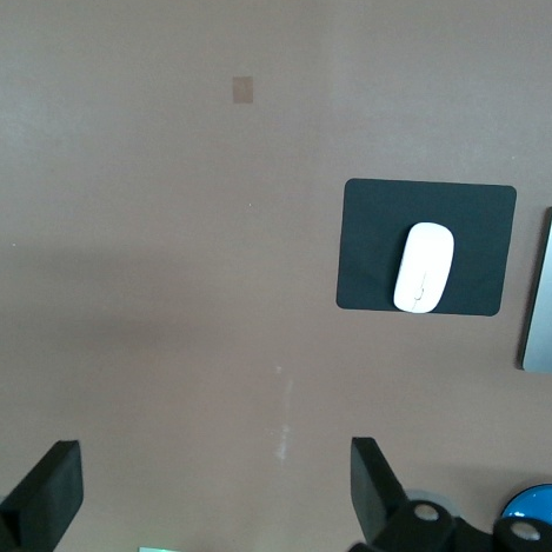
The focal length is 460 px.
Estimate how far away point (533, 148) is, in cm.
53.4
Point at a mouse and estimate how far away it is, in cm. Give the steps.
Position in the image: (423, 266)
Edges: (413, 312), (435, 224)
Span in the image = sqrt((435 - 413)**2 + (312 - 224)**2) = 91 px
Physical span ~ 11.0 cm
Distance = focal length * physical span / span in the image = 460 * 11.0 / 91 = 55.6 cm
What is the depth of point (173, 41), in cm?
52.7
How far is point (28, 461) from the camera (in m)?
0.636
